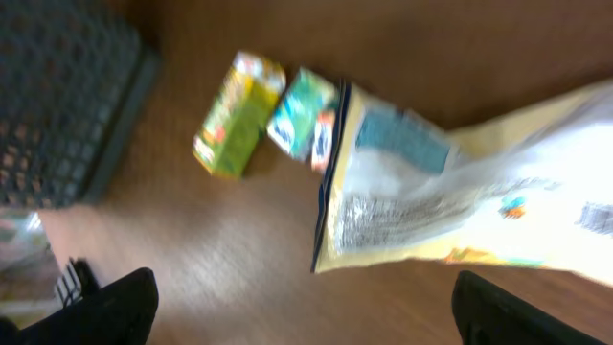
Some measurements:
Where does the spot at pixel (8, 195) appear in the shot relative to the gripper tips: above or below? The spot at pixel (8, 195) appears above the gripper tips in the shot.
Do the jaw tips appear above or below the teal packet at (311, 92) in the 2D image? In the 2D image, the jaw tips are below the teal packet at (311, 92).
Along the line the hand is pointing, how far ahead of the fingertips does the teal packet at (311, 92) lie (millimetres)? 227 mm ahead.
